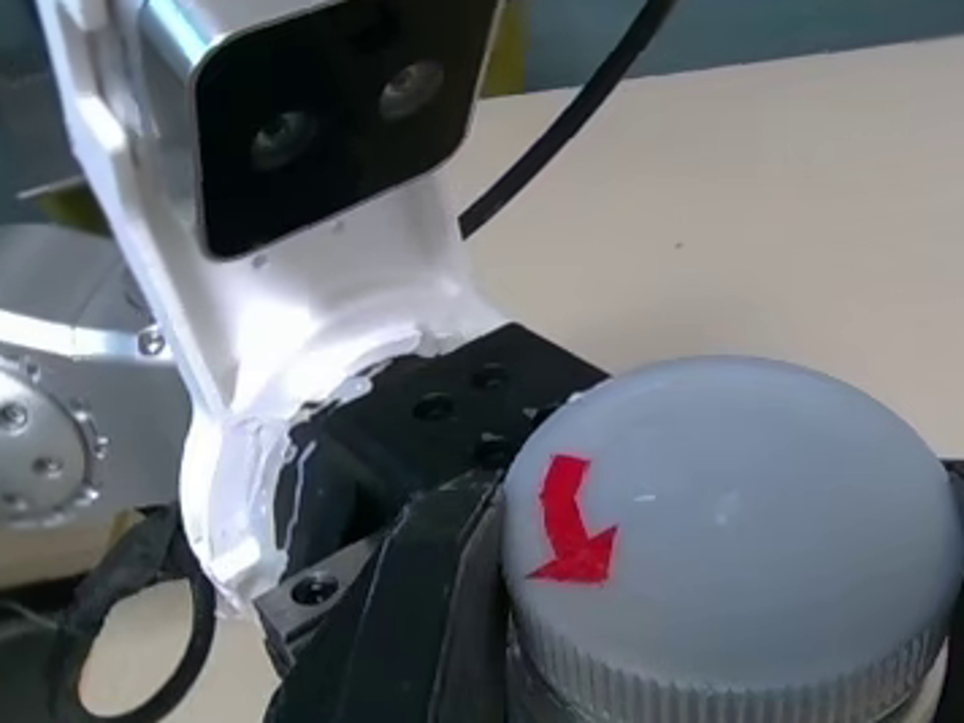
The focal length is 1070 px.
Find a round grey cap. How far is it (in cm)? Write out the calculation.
Pixel: (737, 534)
Opposite edges: (505, 555), (962, 555)
Size in the image = 962 - 505 = 457 px
Actual size: about 5.0 cm
Distance = focal length * actual size / size in the image = 1070 * 5.0 / 457 = 11.7 cm
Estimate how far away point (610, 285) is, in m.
0.485
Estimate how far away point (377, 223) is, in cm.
17.4
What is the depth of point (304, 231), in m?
0.166
